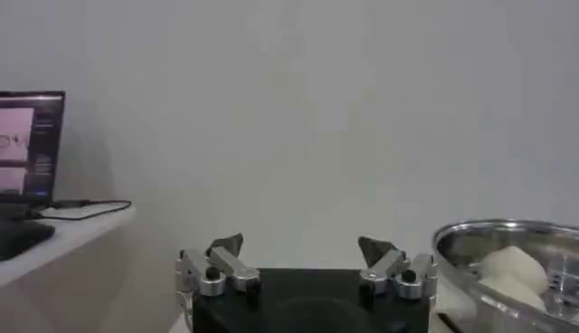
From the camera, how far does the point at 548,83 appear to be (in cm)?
58.4

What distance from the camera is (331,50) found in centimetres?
64.3

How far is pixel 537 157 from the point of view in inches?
24.19

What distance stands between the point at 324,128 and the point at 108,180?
58.3 centimetres

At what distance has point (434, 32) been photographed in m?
0.605

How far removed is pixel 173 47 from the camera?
69.7cm

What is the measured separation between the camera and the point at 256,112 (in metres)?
0.693

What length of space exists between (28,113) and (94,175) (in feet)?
0.658

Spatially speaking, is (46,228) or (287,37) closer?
(46,228)

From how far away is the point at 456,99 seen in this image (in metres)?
0.622

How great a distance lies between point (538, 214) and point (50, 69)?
3.946ft

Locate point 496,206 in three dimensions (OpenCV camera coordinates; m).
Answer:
(0.456, 0.087, 0.647)

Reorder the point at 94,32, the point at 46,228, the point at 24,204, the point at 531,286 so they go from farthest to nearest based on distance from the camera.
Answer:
the point at 94,32, the point at 24,204, the point at 46,228, the point at 531,286

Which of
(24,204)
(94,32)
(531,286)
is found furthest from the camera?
(94,32)

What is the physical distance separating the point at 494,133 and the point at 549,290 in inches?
12.70

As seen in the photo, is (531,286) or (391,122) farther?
(391,122)

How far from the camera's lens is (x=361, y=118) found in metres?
0.659

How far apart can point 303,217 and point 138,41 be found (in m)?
0.577

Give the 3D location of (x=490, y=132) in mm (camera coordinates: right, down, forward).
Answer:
(427, -72, 622)

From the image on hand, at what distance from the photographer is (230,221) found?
751 millimetres

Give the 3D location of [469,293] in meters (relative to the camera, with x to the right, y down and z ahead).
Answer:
(0.191, 0.132, 0.310)

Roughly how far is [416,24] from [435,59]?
8.0cm

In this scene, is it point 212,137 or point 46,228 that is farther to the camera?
point 212,137
